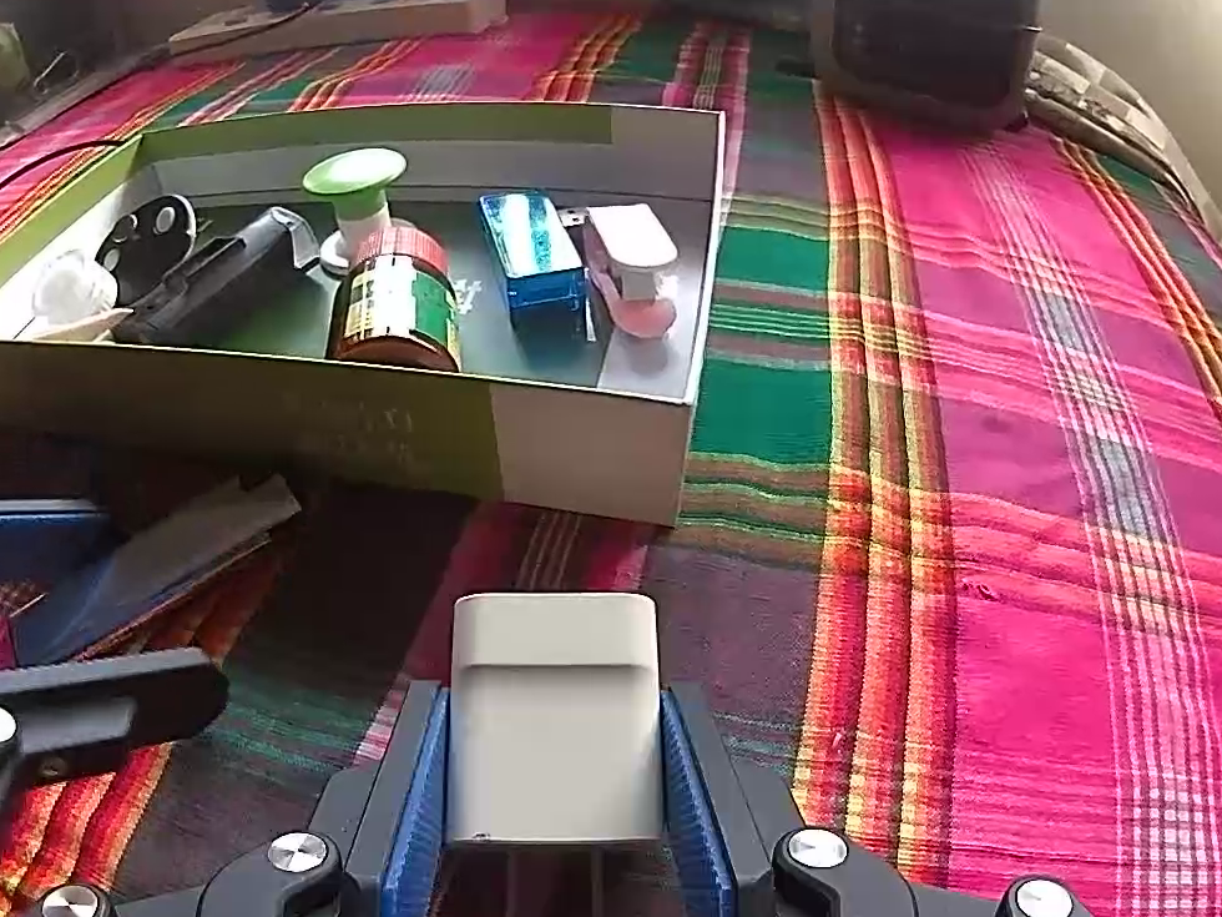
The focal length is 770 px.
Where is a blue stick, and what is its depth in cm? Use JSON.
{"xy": [534, 256], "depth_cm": 20.2}
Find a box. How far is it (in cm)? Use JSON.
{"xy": [328, 424], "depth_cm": 16.0}
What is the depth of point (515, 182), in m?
0.257
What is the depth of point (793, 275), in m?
0.224
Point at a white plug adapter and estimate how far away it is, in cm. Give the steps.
Location: (555, 674)
Opposite edges: (450, 722), (659, 722)
Span in pixels = 659 − 450 = 209 px
Actual span ≈ 3.1 cm
Depth = focal length × actual span ÷ span in pixels = 770 × 3.1 ÷ 209 = 11.4 cm
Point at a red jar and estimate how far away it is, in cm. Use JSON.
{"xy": [397, 300], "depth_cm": 16.4}
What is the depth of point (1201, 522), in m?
0.152
